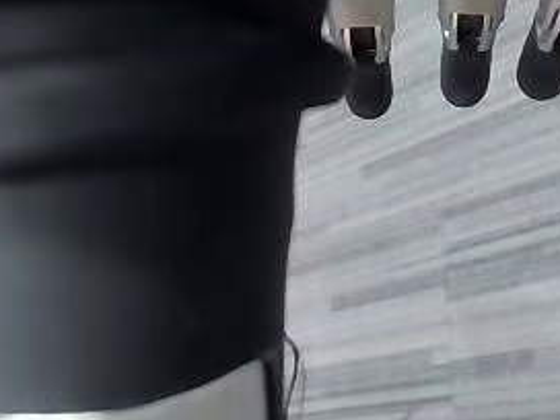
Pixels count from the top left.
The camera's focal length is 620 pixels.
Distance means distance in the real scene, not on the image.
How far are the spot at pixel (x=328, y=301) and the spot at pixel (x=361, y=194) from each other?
Close to 18.1 cm.

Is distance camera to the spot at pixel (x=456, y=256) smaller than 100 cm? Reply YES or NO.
YES

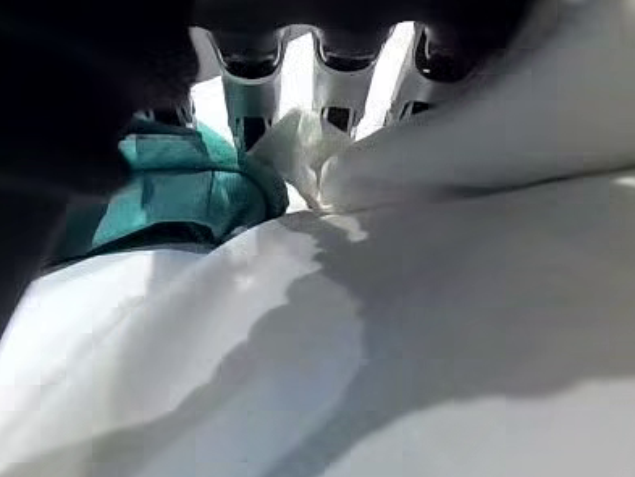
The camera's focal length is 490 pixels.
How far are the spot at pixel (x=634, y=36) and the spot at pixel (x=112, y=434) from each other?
Close to 9.7 cm.

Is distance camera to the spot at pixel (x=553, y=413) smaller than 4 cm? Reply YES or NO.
NO

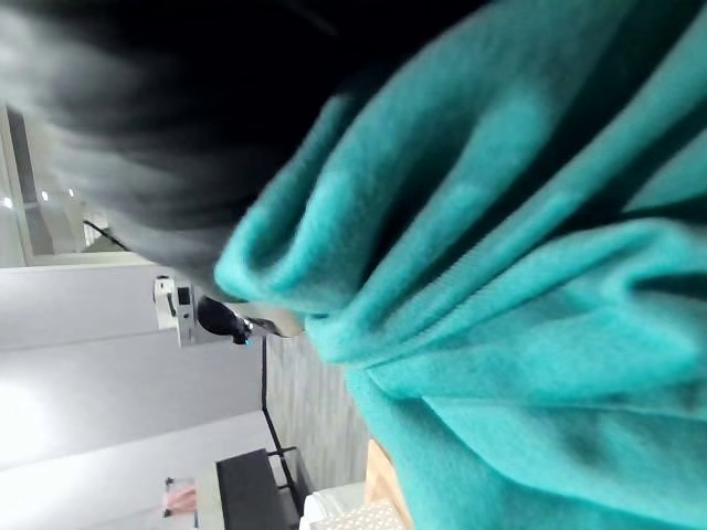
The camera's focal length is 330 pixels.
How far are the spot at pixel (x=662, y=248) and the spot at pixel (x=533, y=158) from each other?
Close to 2.3 cm.

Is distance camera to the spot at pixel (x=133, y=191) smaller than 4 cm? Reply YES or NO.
NO

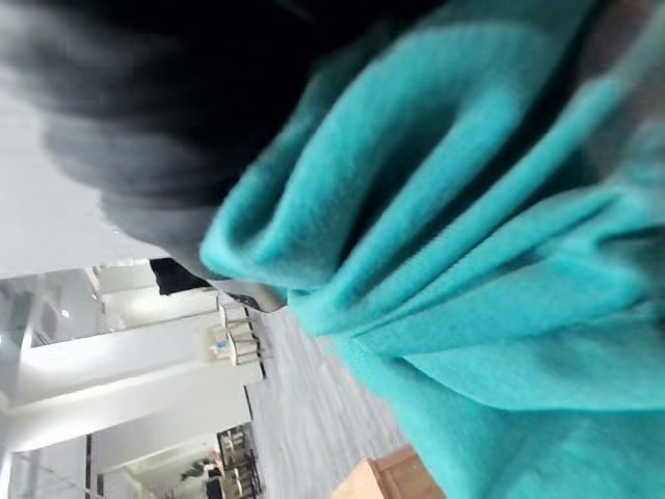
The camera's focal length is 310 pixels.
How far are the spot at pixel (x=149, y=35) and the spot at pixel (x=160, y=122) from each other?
Close to 2.3 cm.

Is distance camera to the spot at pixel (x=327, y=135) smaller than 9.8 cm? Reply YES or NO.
YES

